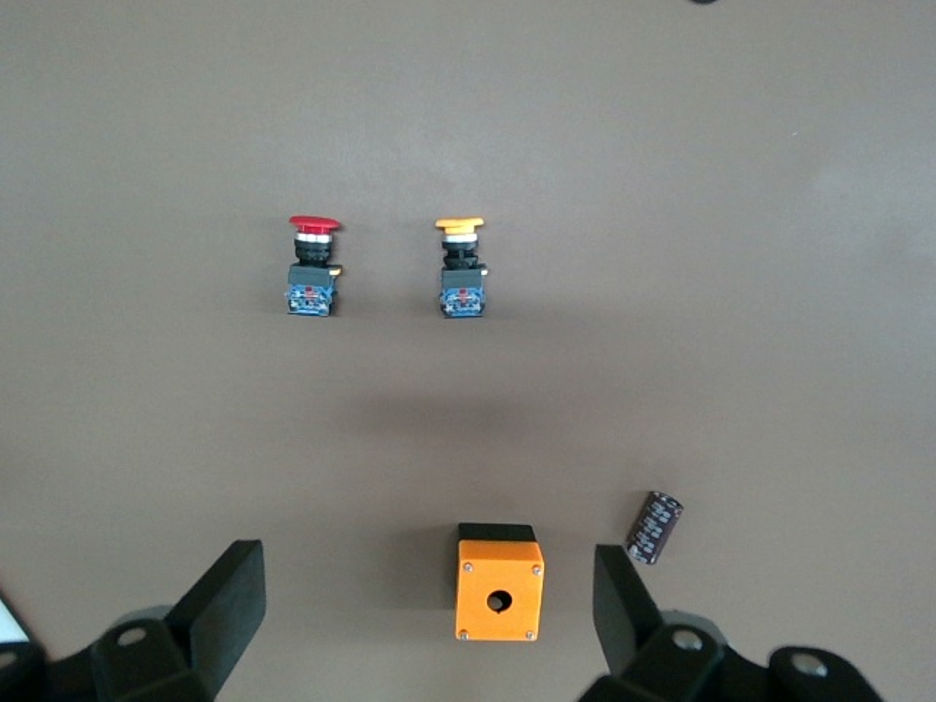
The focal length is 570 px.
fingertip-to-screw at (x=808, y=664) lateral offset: Right: 6.7 cm
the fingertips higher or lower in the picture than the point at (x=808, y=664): Higher
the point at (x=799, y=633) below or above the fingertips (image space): Below
